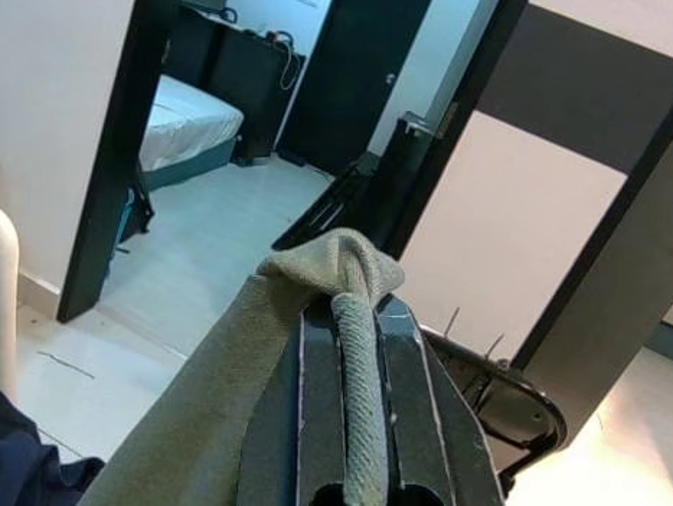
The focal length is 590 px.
Q: For my depth test, please say which of the point at x=670, y=51 and the point at x=333, y=410 is the farther object.
A: The point at x=670, y=51
Q: Out of the point at x=140, y=16 and the point at x=267, y=415, which one is the farther away?
A: The point at x=140, y=16
Q: Which is farther from the spot the photo was taken from, the point at x=264, y=472 or the point at x=443, y=179?
A: The point at x=443, y=179
Q: How far is the point at x=324, y=483 from where the picture was taken?
A: 64 mm
Q: Say how far the point at x=264, y=472 is from the point at x=333, y=410.
A: 12 mm
Q: I'd like to know the distance between the point at x=670, y=51 and the point at x=443, y=179.
A: 483 mm
Q: What is the distance between the point at x=267, y=415 and the point at x=140, y=16, measured point to point?
A: 1381 mm
